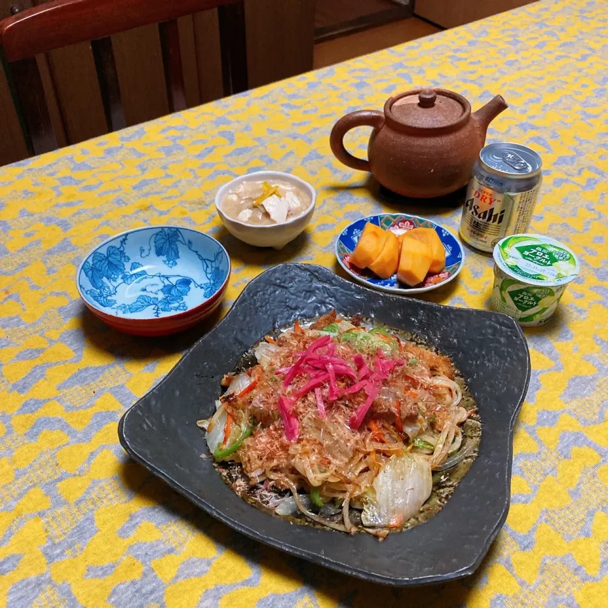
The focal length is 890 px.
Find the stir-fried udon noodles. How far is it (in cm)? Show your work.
Position in the image: (341, 425)
Edge pixels: (201, 421), (461, 429)
Size in the image = sqrt((461 - 201)**2 + (429 - 421)**2) = 260 px
Actual size ~ 18.5 cm
Distance from the camera = focal length * actual size / size in the image = 890 * 18.5 / 260 = 63.3 cm
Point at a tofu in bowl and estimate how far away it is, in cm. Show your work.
Position in the image: (266, 208)
Edge pixels: (218, 209), (314, 206)
Size in the image = sqrt((314 - 218)**2 + (209 - 206)**2) = 96 px
Actual size ~ 8.7 cm
Distance from the camera = focal length * actual size / size in the image = 890 * 8.7 / 96 = 80.7 cm
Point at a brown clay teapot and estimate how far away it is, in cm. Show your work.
Position in the image: (420, 140)
Edge pixels: (334, 153), (506, 106)
Size in the image = sqrt((506 - 334)**2 + (153 - 106)**2) = 178 px
Actual size ~ 16.5 cm
Distance from the camera = focal length * actual size / size in the image = 890 * 16.5 / 178 = 82.5 cm
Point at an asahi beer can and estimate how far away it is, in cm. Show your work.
Position in the image: (500, 194)
Edge pixels: (477, 247), (522, 146)
Size in the image = sqrt((522 - 477)**2 + (247 - 146)**2) = 111 px
Actual size ~ 9.5 cm
Distance from the camera = focal length * actual size / size in the image = 890 * 9.5 / 111 = 76.2 cm
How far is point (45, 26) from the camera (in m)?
0.920
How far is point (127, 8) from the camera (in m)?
0.963
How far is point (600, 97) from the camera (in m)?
1.032
